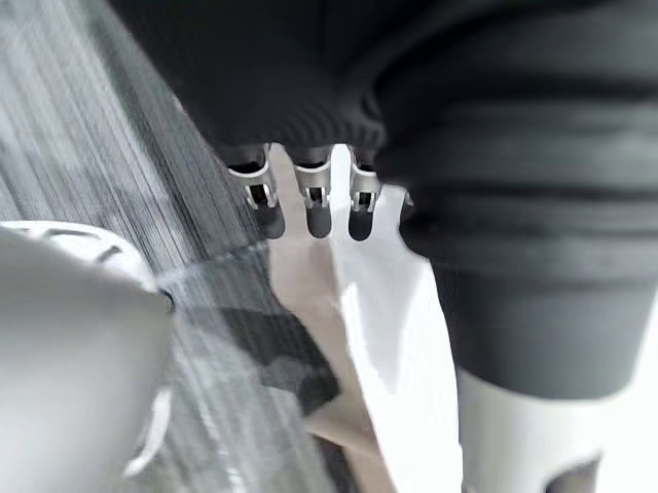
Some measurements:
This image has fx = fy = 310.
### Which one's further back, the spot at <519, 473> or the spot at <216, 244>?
spot at <216, 244>

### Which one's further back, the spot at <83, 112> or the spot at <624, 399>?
spot at <83, 112>

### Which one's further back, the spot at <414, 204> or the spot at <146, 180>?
spot at <146, 180>

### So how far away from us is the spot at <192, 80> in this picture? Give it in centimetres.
7.2

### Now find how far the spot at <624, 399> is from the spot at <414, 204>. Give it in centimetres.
5.9

